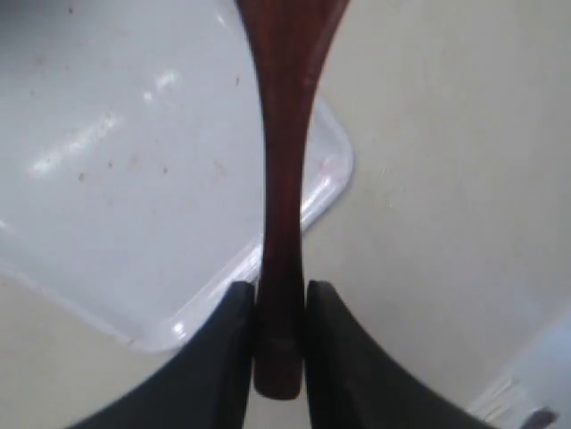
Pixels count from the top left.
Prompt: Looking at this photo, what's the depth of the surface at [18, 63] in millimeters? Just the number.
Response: 207

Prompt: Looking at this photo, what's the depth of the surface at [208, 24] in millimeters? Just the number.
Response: 235

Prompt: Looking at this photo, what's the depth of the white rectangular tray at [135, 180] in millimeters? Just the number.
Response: 249

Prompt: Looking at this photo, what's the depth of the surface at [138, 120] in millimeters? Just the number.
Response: 238

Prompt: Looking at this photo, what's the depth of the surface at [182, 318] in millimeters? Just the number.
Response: 296

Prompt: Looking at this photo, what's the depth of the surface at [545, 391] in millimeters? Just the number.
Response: 576

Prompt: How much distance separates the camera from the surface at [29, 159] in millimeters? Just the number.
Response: 224

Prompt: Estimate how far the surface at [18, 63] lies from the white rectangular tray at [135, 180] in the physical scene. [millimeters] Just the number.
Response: 78

